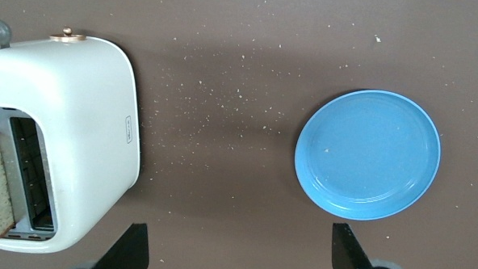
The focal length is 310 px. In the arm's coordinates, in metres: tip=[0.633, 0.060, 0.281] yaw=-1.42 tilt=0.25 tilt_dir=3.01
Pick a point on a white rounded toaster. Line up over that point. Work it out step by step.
White rounded toaster: at (70, 140)
Going straight down, the gripper lands at: (267, 90)
Offset right in the picture ~ -0.185 m
Offset up in the picture ~ -0.009 m
Picture right, in the arm's axes = (cos(yaw), sin(yaw)) = (cos(-1.42), sin(-1.42)) = (0.150, -0.989)
Picture up, in the arm's axes = (-sin(yaw), cos(yaw)) = (0.989, 0.150)
Move = offset right * picture right + offset up * picture up = -0.185 * (0.150, -0.989) + (-0.009) * (0.989, 0.150) = (-0.037, 0.182) m
New position = tip + move = (0.633, 0.060) + (-0.037, 0.182) = (0.596, 0.242) m
Length of the move = sqrt((-0.037)**2 + 0.182**2) = 0.186 m
Already lined up (within 0.02 m)? 0.186 >= 0.02, so no
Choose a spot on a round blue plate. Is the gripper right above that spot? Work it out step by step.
Round blue plate: at (366, 156)
Going straight down, the gripper lands at: (267, 90)
Offset right in the picture ~ 0.142 m
Offset up in the picture ~ -0.096 m
Picture right, in the arm's axes = (cos(yaw), sin(yaw)) = (cos(-1.42), sin(-1.42)) = (0.150, -0.989)
Picture up, in the arm's axes = (-sin(yaw), cos(yaw)) = (0.989, 0.150)
Move = offset right * picture right + offset up * picture up = 0.142 * (0.150, -0.989) + (-0.096) * (0.989, 0.150) = (-0.074, -0.155) m
New position = tip + move = (0.633, 0.060) + (-0.074, -0.155) = (0.559, -0.095) m
Length of the move = sqrt((-0.074)**2 + (-0.155)**2) = 0.172 m
Lined up (within 0.02 m)? 0.172 >= 0.02, so no
